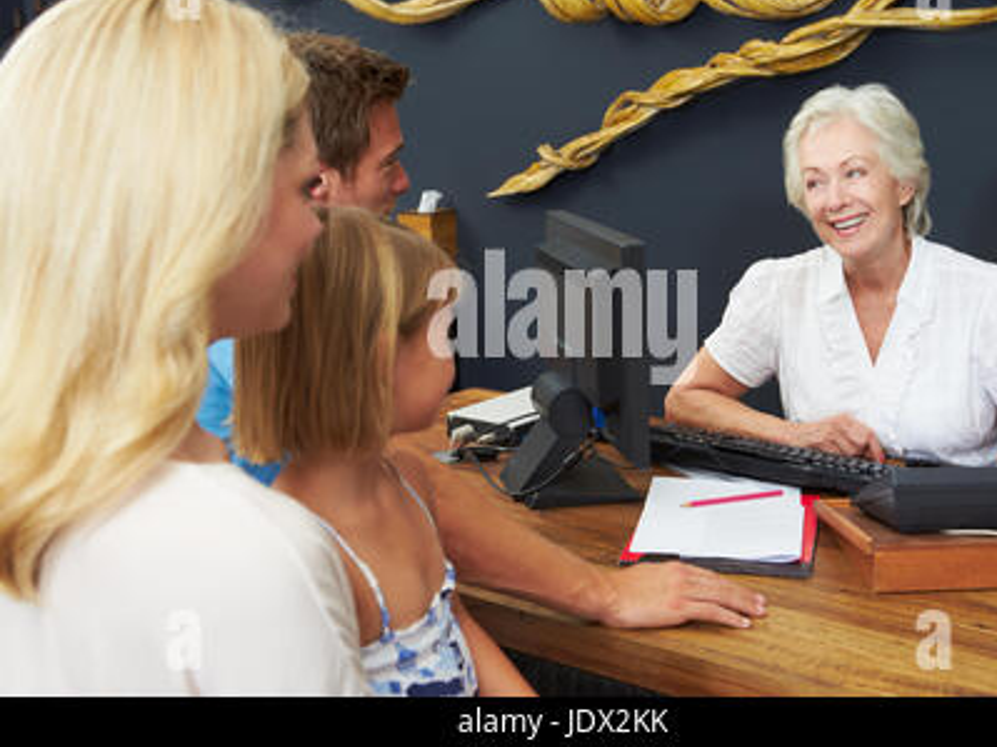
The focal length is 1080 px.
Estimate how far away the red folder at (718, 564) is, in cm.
138.1
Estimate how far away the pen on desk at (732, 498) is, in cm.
160.8
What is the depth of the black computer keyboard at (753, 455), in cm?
172.0
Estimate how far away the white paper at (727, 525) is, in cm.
151.6
